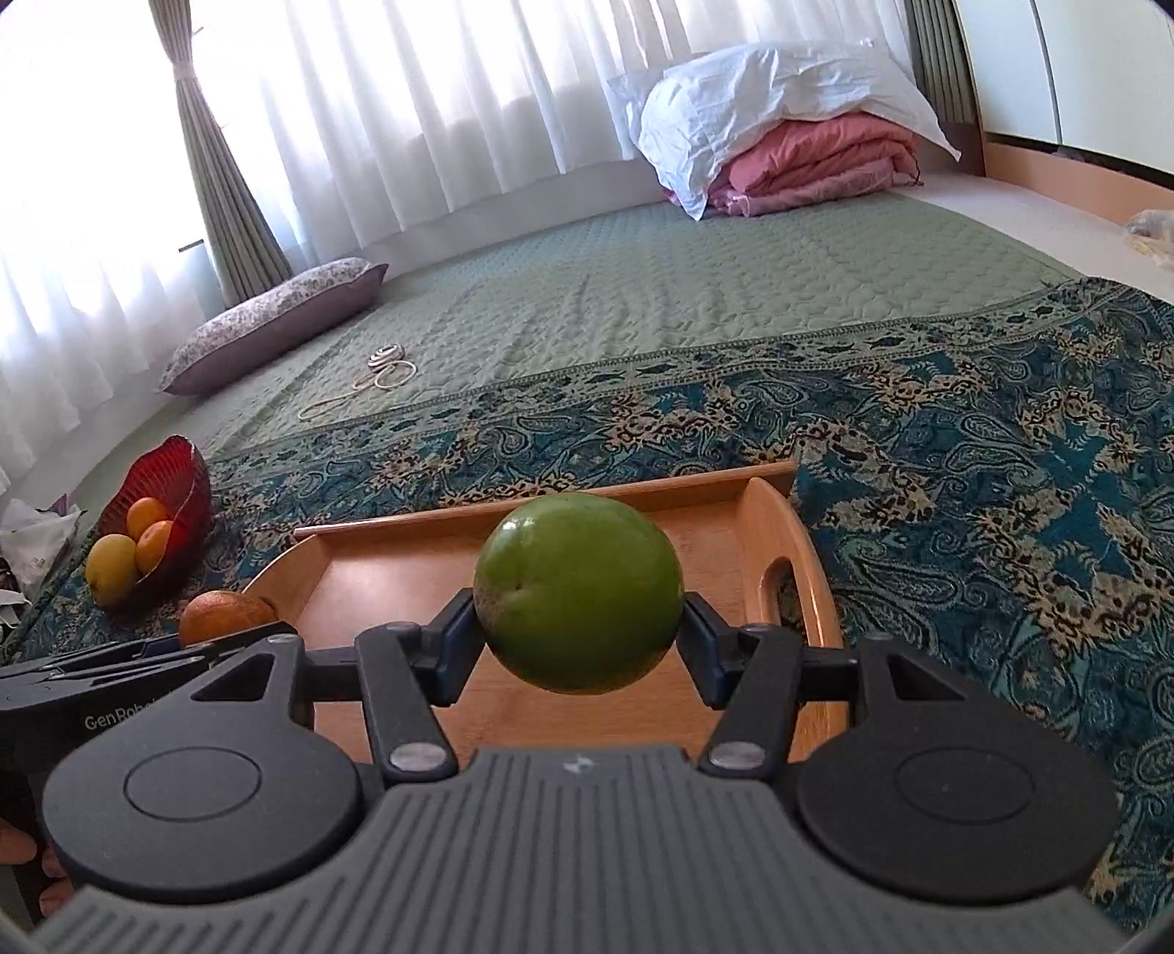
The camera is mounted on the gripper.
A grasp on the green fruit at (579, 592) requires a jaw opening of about 0.047 m.
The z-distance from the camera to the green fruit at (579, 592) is 0.109 m.
